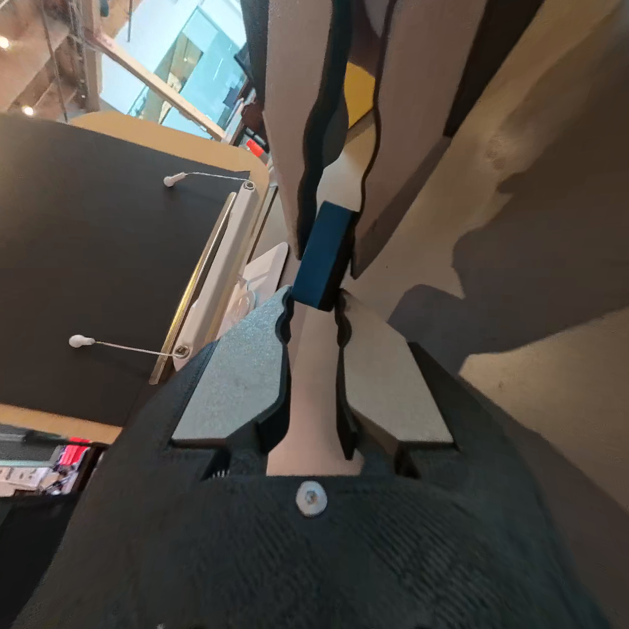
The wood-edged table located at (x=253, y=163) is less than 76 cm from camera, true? Yes.
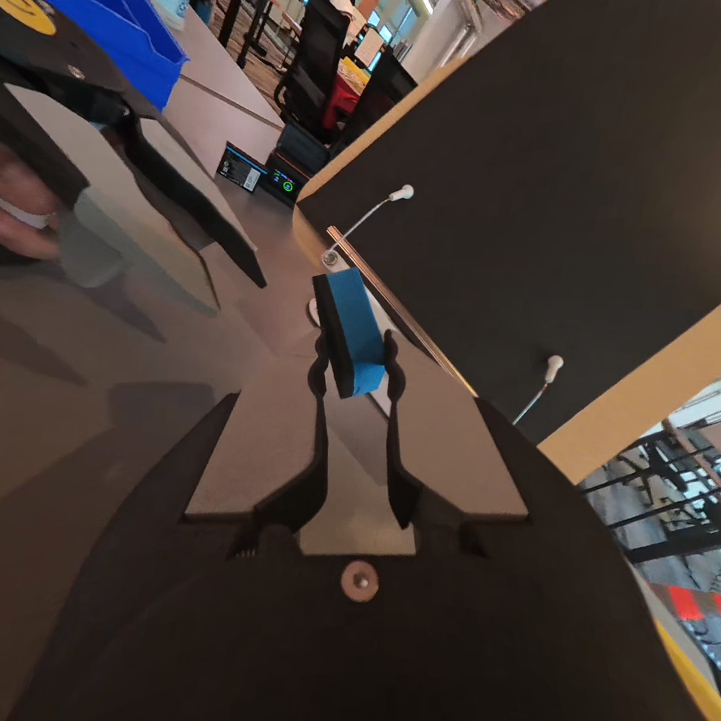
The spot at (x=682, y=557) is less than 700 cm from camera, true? Yes.
